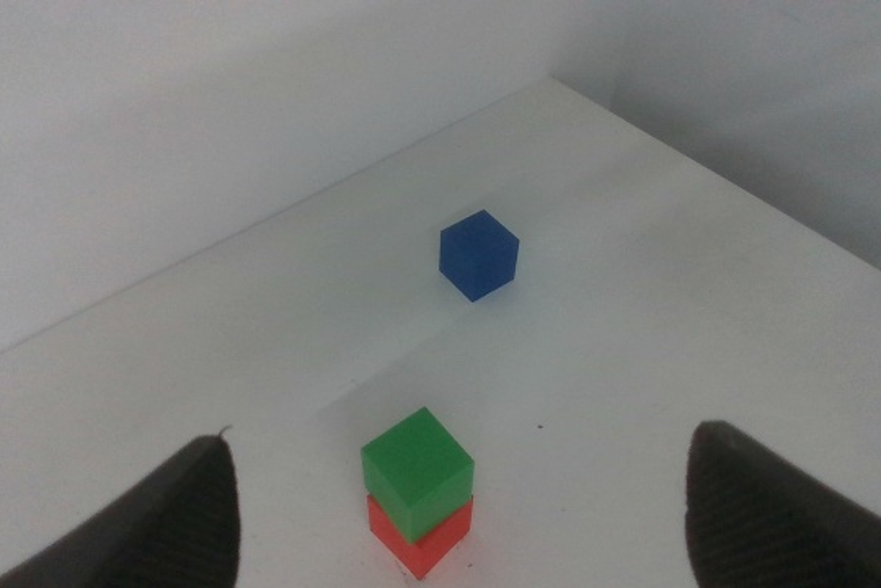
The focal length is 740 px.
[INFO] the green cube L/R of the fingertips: Left
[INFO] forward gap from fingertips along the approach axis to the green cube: 10 inches
